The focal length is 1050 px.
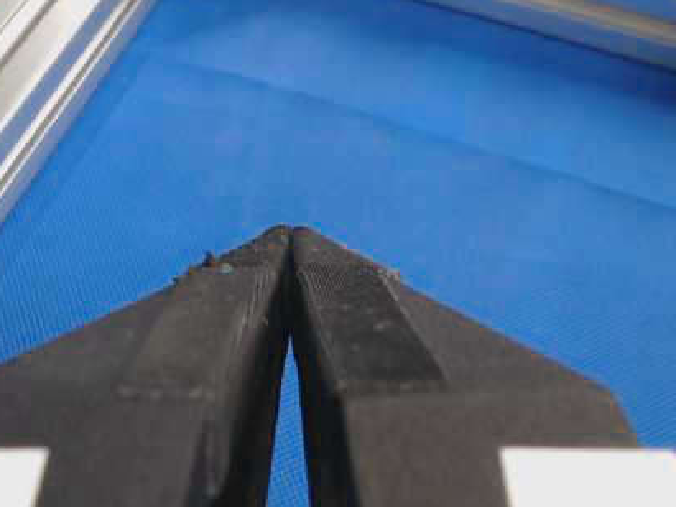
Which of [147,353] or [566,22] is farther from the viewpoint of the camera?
[566,22]

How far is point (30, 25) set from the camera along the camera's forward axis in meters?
0.304

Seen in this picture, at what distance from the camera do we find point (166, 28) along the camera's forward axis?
1.075ft

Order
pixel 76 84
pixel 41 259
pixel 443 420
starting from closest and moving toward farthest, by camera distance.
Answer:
pixel 443 420 → pixel 41 259 → pixel 76 84

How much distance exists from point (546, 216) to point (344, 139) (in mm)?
61

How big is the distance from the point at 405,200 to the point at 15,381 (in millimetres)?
219

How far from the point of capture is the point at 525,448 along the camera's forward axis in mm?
71

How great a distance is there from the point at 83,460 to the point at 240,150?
0.234 m

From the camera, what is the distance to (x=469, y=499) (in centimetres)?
6.7

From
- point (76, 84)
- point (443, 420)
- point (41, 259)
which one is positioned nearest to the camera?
point (443, 420)

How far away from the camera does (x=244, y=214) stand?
28.5 cm

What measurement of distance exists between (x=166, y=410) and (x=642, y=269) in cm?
23.1

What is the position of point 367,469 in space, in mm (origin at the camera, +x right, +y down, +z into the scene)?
(2, 14, 69)

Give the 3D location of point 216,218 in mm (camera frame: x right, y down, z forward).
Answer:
(-33, -10, 283)

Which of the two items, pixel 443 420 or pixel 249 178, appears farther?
pixel 249 178

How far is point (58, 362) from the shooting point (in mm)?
84

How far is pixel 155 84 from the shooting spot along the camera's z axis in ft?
1.024

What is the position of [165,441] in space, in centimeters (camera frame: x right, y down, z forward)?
(-1.2, 1.3, 7.1)

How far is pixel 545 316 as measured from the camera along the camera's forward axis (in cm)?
27.3

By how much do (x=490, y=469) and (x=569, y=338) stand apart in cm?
20.7

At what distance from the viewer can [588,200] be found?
29.8 cm

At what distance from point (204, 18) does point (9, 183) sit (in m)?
0.091

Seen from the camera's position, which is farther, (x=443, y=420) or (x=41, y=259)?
(x=41, y=259)
